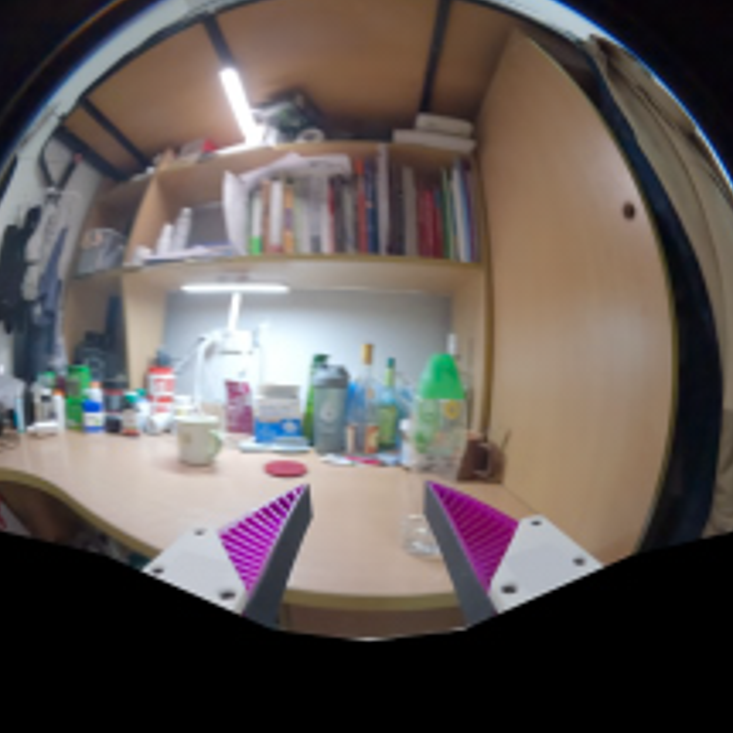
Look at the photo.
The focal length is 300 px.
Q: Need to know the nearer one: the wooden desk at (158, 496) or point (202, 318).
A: Should be the wooden desk at (158, 496).
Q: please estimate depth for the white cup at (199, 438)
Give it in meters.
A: The camera is 0.508 meters from the white cup at (199, 438).
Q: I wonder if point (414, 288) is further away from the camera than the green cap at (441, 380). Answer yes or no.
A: Yes.
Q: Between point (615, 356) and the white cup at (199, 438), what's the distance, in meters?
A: Approximately 0.682 meters.
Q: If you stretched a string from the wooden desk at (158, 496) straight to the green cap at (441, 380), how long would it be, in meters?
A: roughly 0.435 meters
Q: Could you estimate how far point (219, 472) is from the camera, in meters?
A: It's about 0.495 meters away.
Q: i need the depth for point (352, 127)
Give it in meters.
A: Roughly 0.704 meters from the viewpoint.
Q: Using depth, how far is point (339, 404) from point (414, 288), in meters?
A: The distance is about 0.391 meters.
